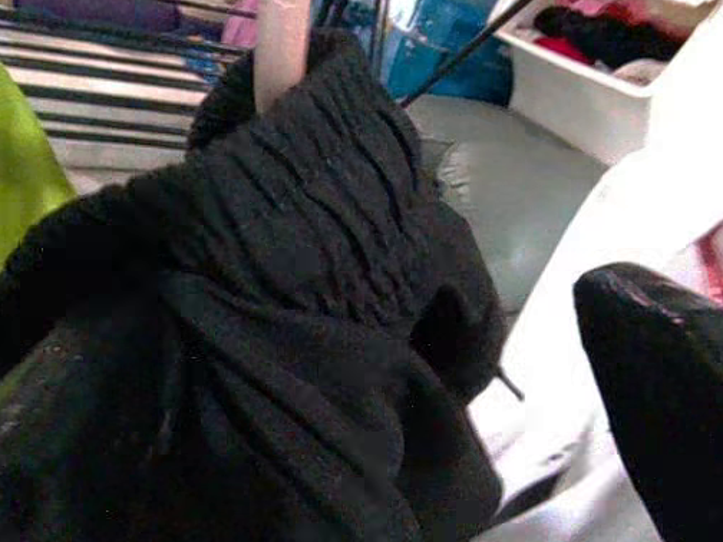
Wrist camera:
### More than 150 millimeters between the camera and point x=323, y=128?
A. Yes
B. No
B.

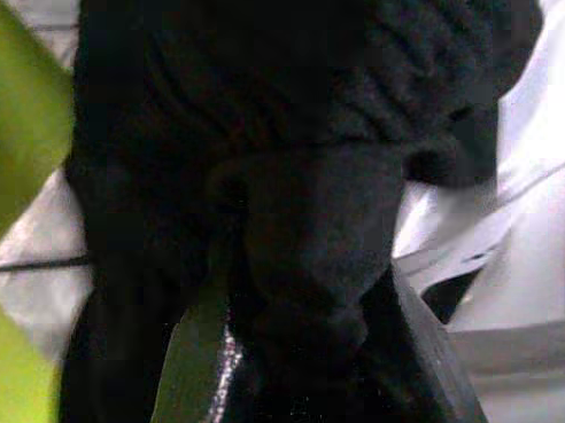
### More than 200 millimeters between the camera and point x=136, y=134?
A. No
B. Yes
A.

